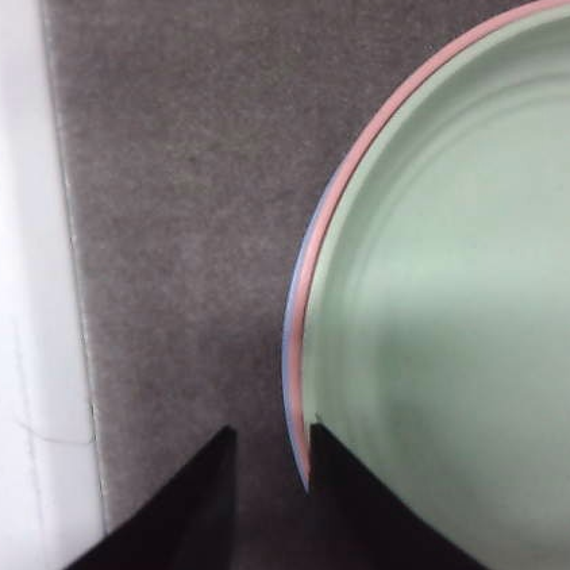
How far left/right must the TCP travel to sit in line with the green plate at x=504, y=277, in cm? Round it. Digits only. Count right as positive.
7
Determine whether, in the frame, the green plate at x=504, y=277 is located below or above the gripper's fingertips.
above
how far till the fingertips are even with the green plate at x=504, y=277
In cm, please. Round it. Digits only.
8
